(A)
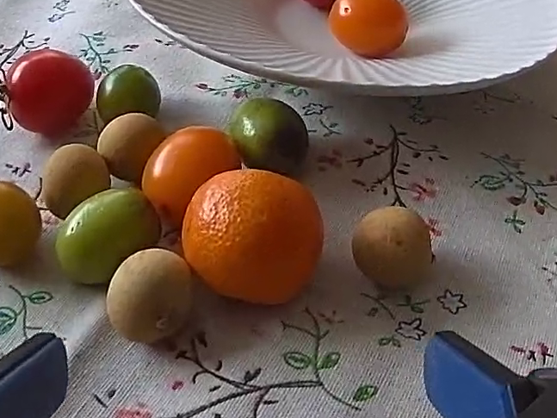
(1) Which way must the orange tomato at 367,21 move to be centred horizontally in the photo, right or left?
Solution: Left
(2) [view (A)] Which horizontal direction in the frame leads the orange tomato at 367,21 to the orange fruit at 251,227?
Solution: Left
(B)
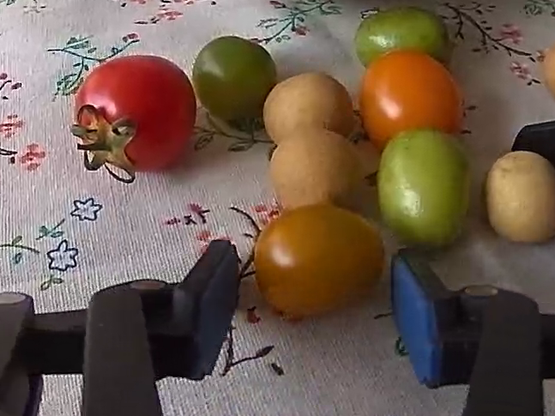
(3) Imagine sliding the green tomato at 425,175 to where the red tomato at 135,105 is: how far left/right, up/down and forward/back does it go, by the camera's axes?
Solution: 8.0 centimetres to the left, then 1.9 centimetres up, then 0.8 centimetres forward
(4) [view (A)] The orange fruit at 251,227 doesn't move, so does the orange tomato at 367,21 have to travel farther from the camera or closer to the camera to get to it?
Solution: Closer
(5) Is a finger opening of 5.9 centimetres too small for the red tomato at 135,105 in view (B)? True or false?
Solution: False
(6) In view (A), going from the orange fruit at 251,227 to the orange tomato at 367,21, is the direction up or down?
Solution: Up
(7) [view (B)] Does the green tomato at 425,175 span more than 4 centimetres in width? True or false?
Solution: False
